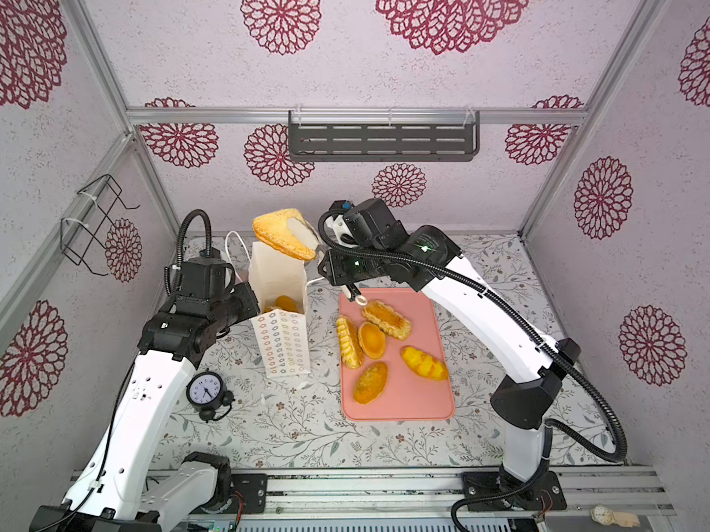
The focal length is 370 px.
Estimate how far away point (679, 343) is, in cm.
73.1
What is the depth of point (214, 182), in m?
1.12
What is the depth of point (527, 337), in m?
0.47
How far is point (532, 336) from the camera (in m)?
0.47
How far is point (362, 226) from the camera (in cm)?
53.9
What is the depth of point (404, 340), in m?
0.97
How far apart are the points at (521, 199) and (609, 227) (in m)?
0.31
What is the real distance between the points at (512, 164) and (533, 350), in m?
0.80
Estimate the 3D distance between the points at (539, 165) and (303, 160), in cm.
70.5
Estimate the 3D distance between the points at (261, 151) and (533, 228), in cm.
92.6
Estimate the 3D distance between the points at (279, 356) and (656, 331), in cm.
82.6
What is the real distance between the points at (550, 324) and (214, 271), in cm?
92.3
